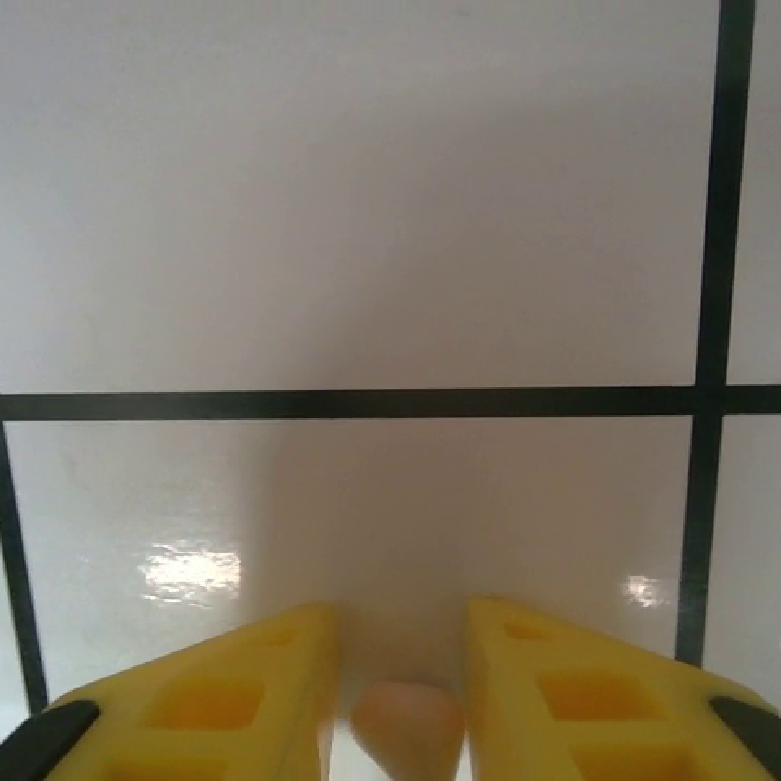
In a straight line, how far is the tiny pale pink earbud seen at (x=405, y=729) from the fingertips? Answer: 14 mm
